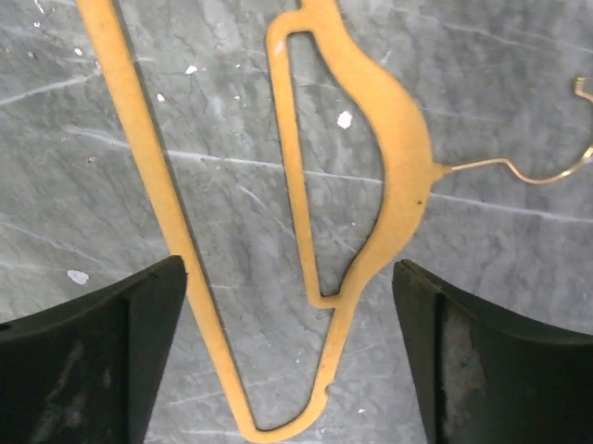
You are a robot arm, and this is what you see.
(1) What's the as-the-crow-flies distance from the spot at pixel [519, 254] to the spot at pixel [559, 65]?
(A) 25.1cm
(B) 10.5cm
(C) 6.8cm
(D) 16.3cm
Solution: (B)
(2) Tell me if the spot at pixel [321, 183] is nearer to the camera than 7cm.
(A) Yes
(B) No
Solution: (B)
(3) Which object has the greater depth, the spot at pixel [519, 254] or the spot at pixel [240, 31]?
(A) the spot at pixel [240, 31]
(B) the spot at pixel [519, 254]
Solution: (B)
